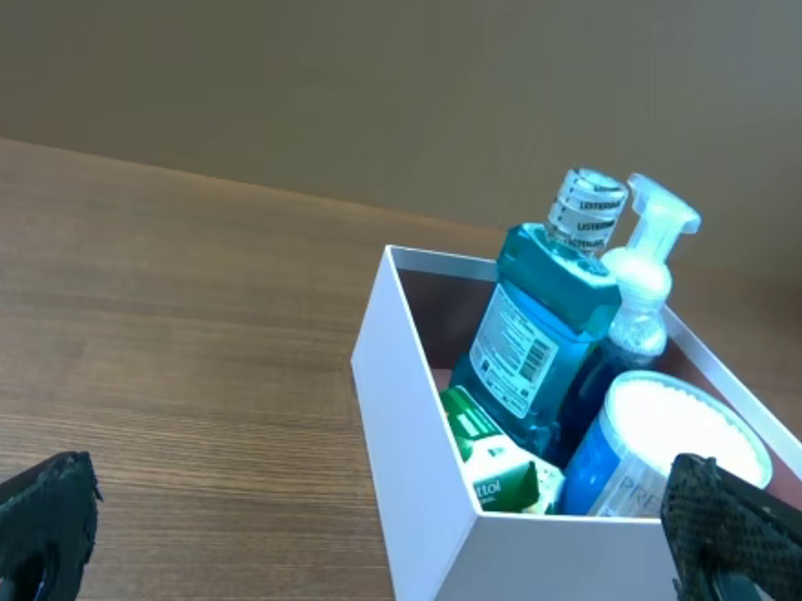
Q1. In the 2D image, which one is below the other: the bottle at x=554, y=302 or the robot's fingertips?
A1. the robot's fingertips

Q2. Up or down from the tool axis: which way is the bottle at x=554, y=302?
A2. down

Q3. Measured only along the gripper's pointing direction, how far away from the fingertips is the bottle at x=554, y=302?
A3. roughly 19.3 cm

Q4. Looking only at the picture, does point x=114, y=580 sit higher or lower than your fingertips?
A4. lower

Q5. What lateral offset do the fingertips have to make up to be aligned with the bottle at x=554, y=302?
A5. right by 8.7 cm

